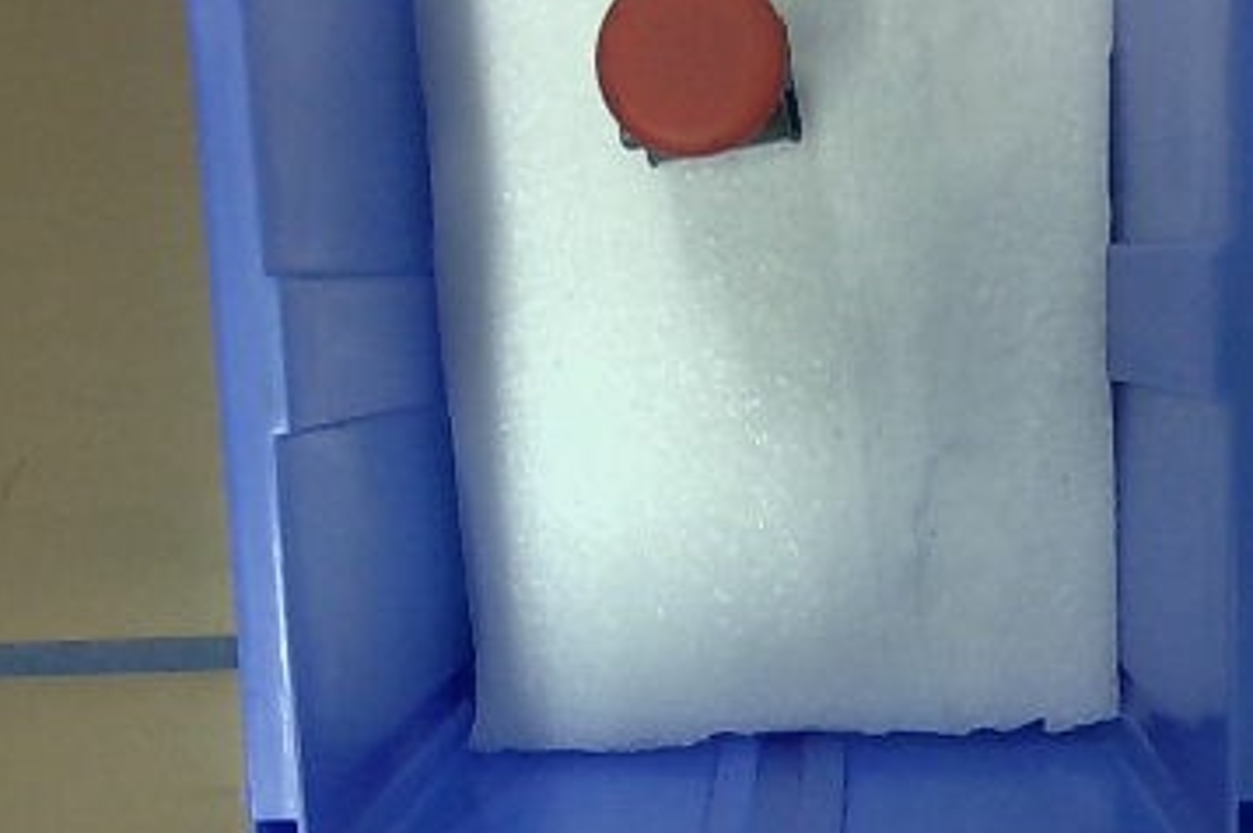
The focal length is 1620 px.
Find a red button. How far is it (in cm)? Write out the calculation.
Position in the image: (694, 54)
Endpoints: (596, 57), (785, 57)
Size in pixels = 785 - 596 = 189 px
Actual size: about 3.8 cm
Depth = focal length * actual size / size in pixels = 1620 * 3.8 / 189 = 32.6 cm
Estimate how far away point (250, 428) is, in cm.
30.9
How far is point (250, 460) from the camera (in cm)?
31.0
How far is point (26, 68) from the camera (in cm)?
44.0
